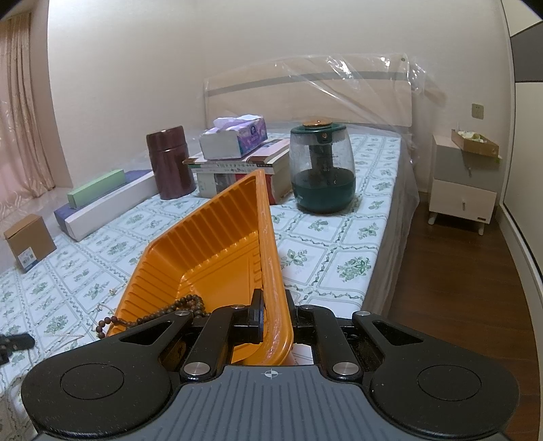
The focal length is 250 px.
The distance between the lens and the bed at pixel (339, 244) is 37cm.
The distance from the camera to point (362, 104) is 132cm.
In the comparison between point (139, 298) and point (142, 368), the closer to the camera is point (142, 368).
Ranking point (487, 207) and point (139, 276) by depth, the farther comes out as point (487, 207).
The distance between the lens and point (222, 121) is 47cm.
